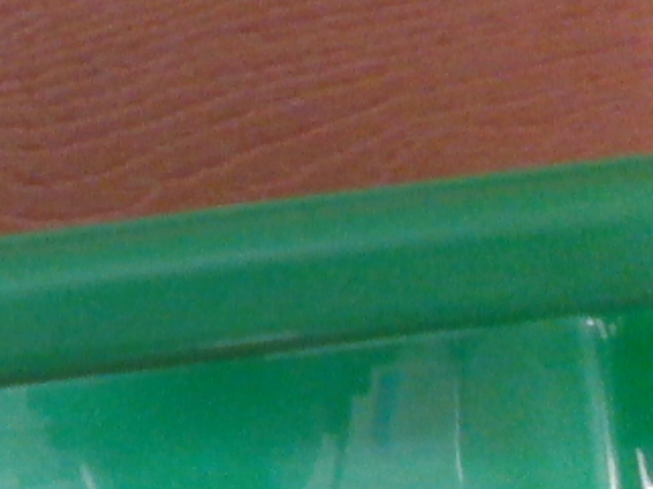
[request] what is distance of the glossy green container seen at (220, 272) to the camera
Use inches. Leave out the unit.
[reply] 4
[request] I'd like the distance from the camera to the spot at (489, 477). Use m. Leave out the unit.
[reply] 0.24
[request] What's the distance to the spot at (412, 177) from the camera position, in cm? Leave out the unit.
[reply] 24
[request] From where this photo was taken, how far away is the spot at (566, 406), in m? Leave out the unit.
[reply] 0.24
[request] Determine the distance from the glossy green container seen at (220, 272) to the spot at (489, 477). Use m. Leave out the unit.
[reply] 0.15
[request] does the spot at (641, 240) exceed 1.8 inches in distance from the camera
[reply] yes
